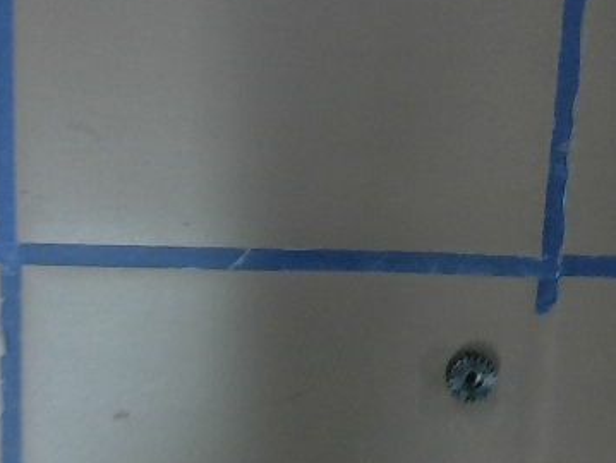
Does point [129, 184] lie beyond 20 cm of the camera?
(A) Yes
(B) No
A
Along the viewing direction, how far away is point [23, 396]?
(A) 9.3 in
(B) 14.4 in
B
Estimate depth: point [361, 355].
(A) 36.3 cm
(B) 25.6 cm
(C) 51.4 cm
A
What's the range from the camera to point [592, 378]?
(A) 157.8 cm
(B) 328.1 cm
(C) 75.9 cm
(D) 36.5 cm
D
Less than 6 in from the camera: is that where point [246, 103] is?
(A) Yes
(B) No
B
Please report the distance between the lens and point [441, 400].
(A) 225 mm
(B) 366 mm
B
